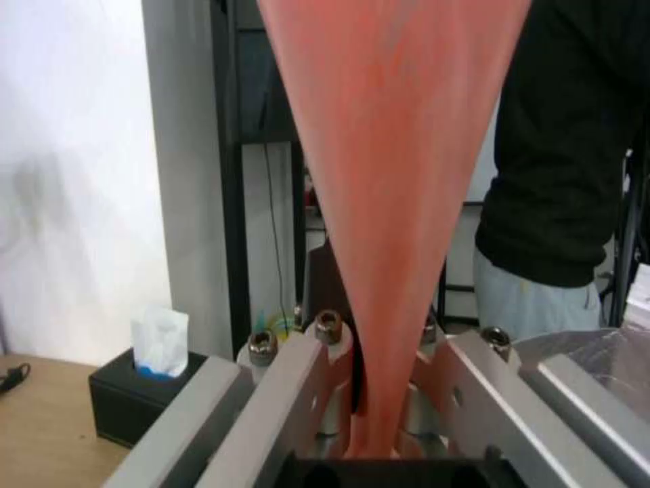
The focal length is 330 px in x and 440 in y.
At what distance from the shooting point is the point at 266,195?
1034 mm

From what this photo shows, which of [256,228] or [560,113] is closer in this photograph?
[560,113]

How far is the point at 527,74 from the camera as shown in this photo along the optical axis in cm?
79.9

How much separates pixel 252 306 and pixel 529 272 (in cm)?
77.8

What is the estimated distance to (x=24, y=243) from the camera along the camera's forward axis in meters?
0.803

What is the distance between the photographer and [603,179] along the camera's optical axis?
0.785m

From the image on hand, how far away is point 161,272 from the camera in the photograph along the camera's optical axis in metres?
0.717

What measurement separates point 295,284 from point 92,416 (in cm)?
75.6

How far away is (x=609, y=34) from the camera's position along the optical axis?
65.4cm

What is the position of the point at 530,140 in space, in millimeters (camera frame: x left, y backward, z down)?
(-507, -812, -198)

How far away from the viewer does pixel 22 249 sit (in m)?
0.808

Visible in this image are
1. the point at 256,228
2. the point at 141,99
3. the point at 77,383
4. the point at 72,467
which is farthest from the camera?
the point at 256,228

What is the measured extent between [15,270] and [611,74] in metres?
1.427

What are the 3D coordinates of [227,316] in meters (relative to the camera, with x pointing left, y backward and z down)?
(0.276, -0.928, 0.148)

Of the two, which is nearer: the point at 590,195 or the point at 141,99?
the point at 141,99

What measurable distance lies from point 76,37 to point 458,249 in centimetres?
264.3

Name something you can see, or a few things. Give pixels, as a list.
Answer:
- red cup (393,169)

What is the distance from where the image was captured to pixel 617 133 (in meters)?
0.747
